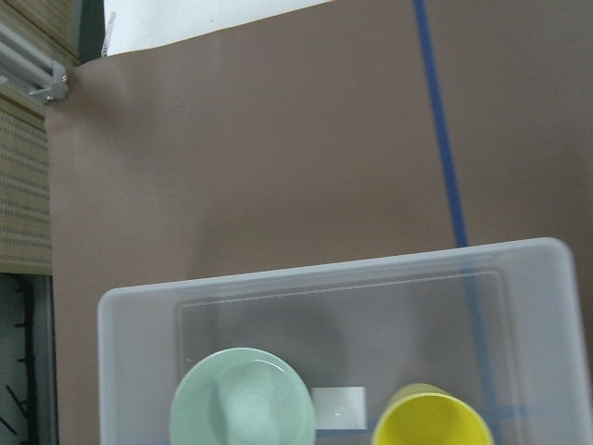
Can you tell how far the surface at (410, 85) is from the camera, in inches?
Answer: Its depth is about 16.1 inches.
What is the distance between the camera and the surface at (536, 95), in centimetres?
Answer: That's 38.5 centimetres.
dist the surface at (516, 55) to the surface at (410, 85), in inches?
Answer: Looks like 3.9 inches.
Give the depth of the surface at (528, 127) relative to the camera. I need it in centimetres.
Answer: Roughly 38.2 centimetres.
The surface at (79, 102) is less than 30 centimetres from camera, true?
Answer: No
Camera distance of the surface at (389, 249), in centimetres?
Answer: The surface at (389, 249) sits about 38.8 centimetres away.
